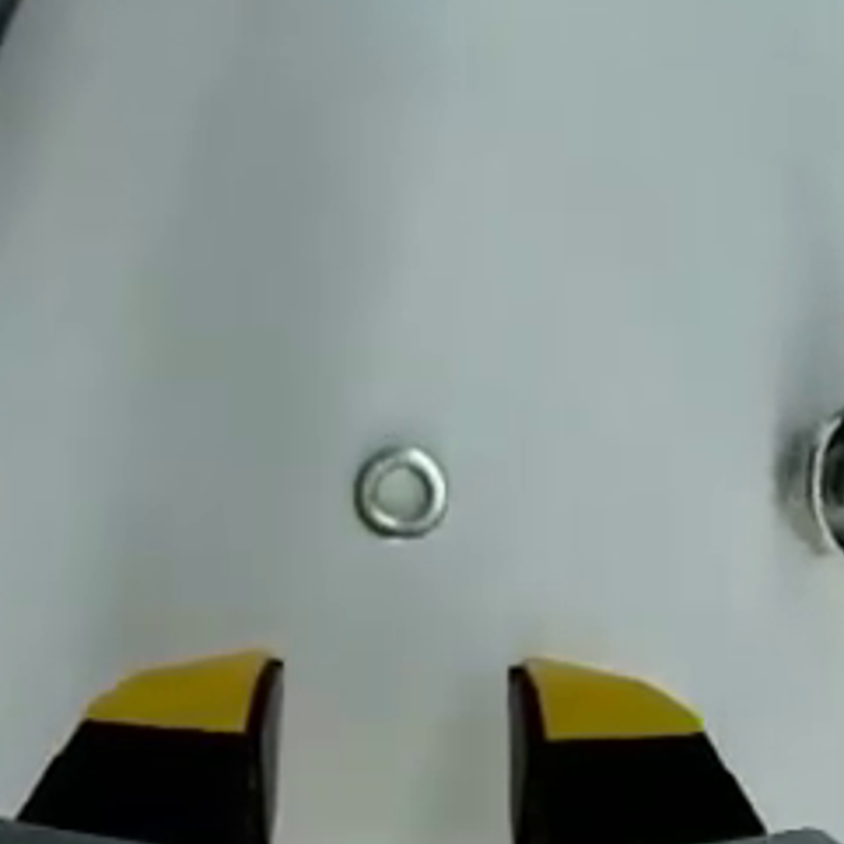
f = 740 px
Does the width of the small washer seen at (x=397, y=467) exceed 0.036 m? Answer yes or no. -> no
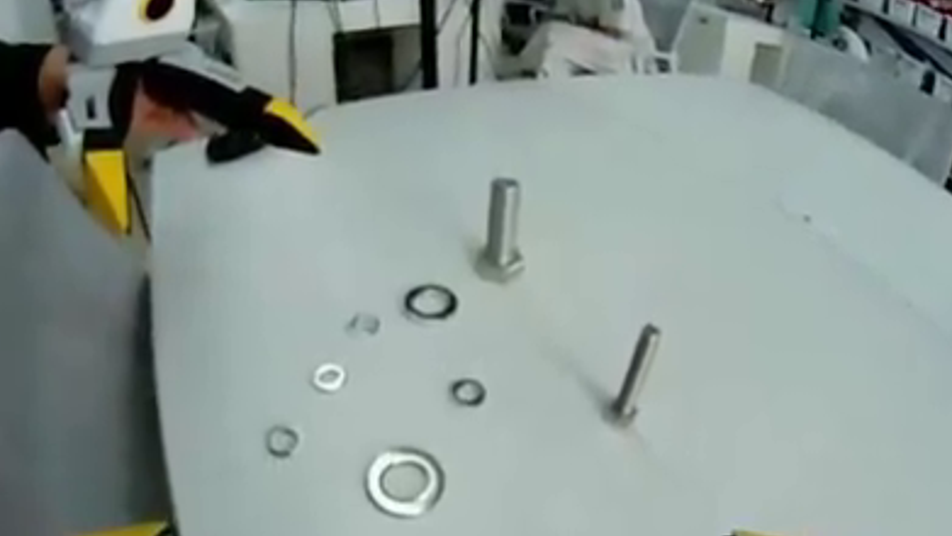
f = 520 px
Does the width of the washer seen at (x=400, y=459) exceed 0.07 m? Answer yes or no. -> no
